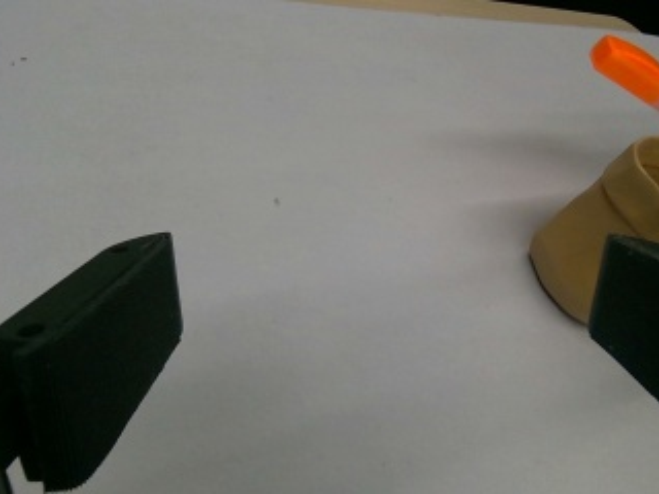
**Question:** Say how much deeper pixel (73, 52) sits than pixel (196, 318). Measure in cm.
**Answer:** 8.7 cm

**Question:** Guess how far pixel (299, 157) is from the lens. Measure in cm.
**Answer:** 26.1 cm

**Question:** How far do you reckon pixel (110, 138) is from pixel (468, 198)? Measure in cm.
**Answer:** 20.4 cm

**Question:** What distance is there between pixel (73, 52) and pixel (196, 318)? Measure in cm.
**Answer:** 19.6 cm

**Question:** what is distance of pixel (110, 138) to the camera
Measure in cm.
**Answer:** 23.8 cm

